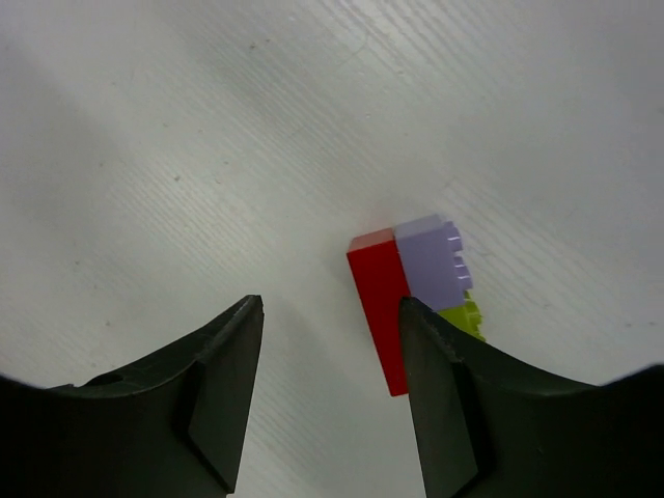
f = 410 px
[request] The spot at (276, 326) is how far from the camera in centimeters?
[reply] 20.0 cm
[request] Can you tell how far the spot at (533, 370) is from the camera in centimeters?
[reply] 7.9 cm
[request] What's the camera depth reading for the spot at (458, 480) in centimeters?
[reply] 7.7 cm
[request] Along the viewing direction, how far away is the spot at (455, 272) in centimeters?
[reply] 15.2 cm
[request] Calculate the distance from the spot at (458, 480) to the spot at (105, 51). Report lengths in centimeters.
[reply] 21.2 cm
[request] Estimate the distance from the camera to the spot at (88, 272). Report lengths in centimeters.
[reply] 20.9 cm
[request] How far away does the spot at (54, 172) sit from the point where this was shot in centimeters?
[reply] 20.0 cm
